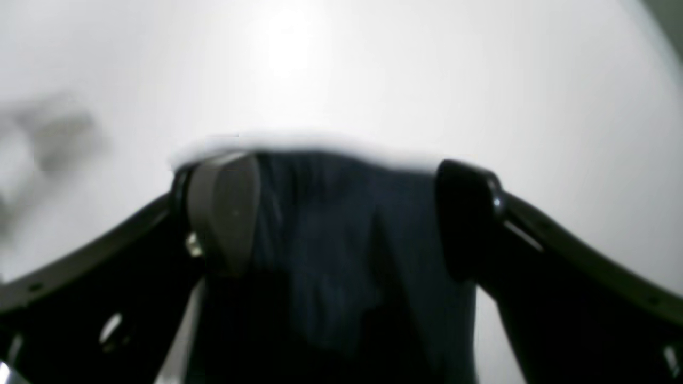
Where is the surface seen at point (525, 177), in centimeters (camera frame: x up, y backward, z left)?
(1.5, -29.4, -18.5)

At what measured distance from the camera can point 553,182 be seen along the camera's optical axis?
303mm

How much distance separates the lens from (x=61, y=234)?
0.647 ft

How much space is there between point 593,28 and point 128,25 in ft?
1.542

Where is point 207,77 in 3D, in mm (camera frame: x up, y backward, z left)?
(90, -228, 105)

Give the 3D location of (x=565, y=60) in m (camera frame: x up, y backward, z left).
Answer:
(0.146, -0.318, -0.245)

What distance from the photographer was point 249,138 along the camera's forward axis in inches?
9.14

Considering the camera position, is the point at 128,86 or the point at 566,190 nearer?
the point at 128,86

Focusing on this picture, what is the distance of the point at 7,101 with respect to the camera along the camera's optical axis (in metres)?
0.196

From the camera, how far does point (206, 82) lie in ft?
0.746

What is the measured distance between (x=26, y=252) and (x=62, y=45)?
0.481 feet

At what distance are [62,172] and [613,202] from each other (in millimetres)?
511

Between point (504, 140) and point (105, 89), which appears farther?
point (504, 140)

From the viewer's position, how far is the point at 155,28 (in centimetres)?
22.1

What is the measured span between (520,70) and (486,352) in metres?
0.280

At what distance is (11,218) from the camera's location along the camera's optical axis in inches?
7.53

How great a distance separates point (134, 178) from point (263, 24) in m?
0.157

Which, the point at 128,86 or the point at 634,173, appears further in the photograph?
the point at 634,173

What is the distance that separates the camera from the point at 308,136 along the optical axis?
0.244 meters

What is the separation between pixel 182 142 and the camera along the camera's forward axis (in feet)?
0.724

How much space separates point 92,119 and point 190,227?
0.207 meters
